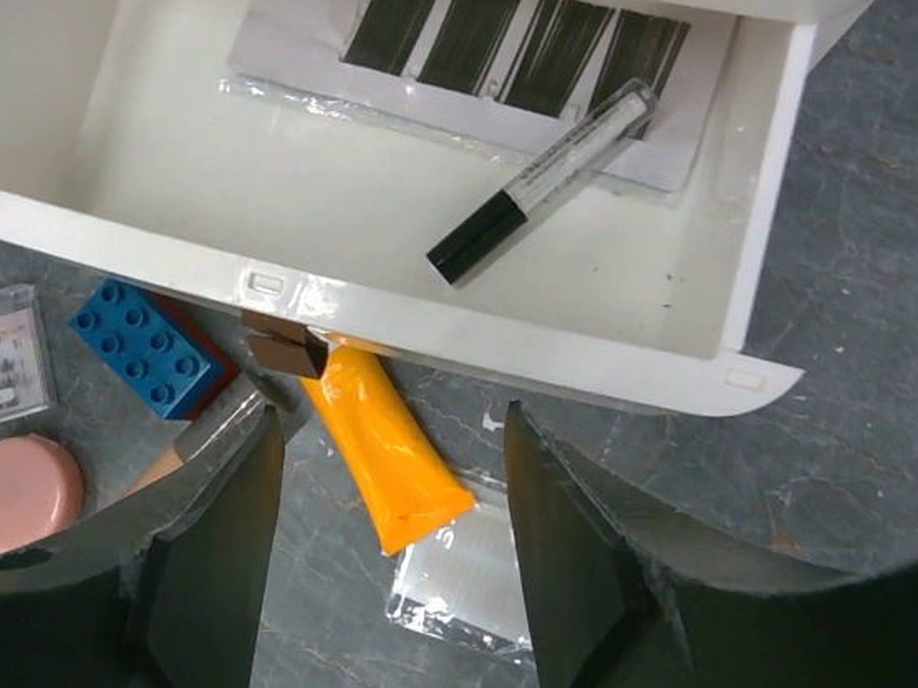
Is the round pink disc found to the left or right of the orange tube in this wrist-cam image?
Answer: left
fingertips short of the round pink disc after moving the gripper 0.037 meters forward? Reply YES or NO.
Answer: YES
